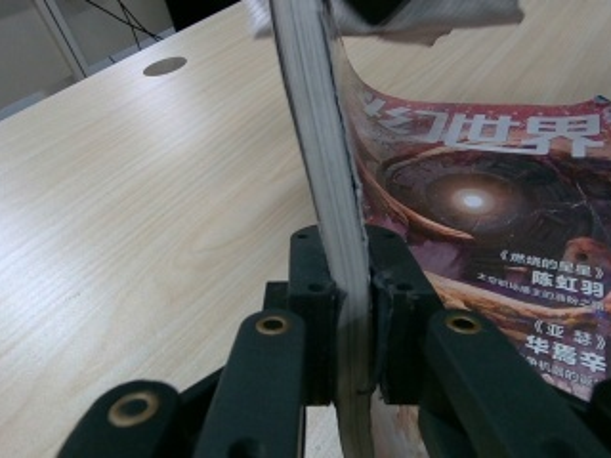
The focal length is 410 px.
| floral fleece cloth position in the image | Floral fleece cloth not visible |
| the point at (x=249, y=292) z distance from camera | 20.4 centimeters |
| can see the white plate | False |
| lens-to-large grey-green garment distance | Not in frame |
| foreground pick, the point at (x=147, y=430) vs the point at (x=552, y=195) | The point at (x=147, y=430) |
